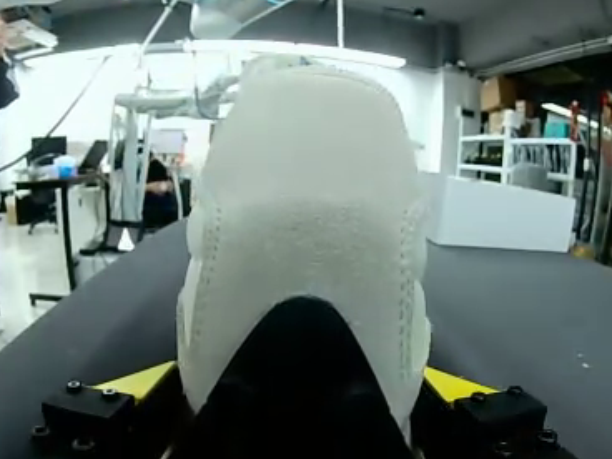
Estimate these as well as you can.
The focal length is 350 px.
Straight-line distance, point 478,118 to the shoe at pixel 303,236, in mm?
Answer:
It comes to 5628 millimeters.
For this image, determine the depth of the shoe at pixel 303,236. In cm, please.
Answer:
I'd estimate 7 centimeters.
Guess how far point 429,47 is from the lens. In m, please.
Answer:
About 4.62 meters.
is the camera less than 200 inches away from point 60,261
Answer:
Yes
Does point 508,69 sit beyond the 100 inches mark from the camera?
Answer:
Yes
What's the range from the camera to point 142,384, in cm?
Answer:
Approximately 8 centimeters.
